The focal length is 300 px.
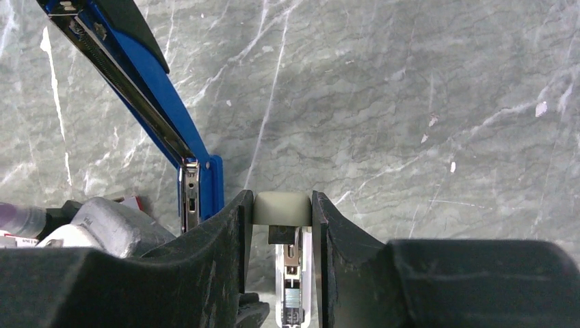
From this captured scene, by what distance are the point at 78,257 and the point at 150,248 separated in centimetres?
8.0

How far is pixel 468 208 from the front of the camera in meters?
0.234

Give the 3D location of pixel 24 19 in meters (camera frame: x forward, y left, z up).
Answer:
(0.265, 0.244, 0.129)

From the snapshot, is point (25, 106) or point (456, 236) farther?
point (25, 106)

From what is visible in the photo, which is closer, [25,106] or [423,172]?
[423,172]

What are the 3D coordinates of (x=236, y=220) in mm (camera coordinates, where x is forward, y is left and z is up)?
(111, 22, -22)

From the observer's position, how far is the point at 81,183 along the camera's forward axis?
274 mm

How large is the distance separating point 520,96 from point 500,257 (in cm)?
24.7

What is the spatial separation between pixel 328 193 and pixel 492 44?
0.168 m

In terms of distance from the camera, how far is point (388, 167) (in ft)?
0.783

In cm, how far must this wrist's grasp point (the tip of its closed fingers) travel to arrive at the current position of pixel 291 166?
10.0

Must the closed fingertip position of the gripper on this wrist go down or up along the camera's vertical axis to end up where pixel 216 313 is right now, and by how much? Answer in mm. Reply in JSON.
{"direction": "down", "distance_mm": 23}

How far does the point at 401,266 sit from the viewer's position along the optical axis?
39 millimetres

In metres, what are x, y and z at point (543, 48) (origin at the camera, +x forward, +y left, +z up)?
(0.217, -0.184, 0.084)

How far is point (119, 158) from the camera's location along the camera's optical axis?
0.874ft

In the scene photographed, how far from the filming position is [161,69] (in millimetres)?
164

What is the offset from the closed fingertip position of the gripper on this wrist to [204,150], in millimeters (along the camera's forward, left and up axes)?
(78, 64, 28)

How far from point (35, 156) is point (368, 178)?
1.008 feet

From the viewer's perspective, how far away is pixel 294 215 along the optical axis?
142 mm

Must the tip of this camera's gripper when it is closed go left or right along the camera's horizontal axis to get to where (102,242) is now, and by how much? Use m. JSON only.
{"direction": "left", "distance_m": 0.061}

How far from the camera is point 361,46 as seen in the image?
23.3 centimetres

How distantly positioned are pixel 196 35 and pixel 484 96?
236 mm

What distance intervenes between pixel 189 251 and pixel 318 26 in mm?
211

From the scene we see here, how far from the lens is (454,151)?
9.11 inches
